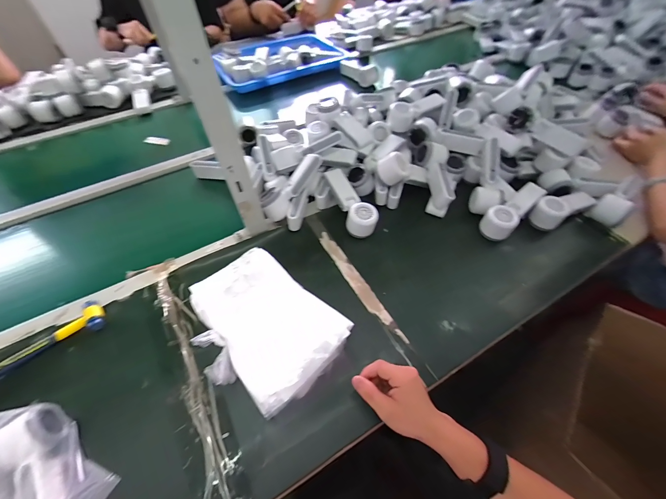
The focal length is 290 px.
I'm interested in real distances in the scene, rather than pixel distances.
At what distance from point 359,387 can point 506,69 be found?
1.157 meters

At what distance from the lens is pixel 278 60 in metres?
1.010

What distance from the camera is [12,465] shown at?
0.348 metres

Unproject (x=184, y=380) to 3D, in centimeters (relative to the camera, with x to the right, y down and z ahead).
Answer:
(-23.2, 20.4, 44.5)

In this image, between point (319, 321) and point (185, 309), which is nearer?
point (319, 321)

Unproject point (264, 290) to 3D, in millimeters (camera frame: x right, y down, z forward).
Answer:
(-116, 68, 482)

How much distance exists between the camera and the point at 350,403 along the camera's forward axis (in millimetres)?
425

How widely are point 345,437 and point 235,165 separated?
1.460 feet

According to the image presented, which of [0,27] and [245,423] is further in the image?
[0,27]

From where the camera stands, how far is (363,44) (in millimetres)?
1128

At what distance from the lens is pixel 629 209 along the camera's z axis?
581mm

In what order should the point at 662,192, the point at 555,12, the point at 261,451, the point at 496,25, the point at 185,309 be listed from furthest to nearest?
the point at 496,25, the point at 555,12, the point at 662,192, the point at 185,309, the point at 261,451

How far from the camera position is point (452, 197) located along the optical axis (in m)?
0.587

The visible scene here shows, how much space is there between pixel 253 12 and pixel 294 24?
0.609ft

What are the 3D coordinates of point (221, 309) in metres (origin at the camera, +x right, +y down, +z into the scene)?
(-0.178, 0.096, 0.455)

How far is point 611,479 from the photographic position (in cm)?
76.5

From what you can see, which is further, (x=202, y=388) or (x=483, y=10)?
(x=483, y=10)

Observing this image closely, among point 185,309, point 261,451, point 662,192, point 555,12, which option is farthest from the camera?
point 555,12

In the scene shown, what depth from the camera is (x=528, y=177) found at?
660mm

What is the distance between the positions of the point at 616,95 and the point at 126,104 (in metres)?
1.438

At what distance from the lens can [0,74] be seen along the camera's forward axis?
39.75 inches

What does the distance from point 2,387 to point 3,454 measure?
163mm

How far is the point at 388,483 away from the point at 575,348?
0.736 metres
